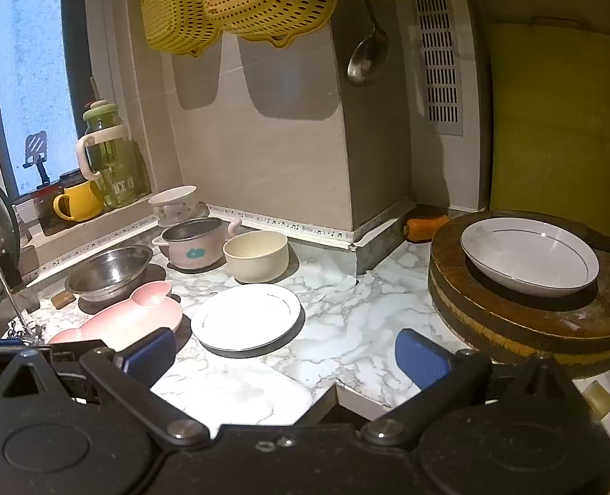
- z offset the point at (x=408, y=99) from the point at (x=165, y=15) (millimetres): 124
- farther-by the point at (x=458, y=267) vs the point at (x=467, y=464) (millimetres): 382
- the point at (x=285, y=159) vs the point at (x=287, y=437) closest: point at (x=287, y=437)
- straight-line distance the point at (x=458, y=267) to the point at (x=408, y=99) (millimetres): 362
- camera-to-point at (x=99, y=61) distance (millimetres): 639
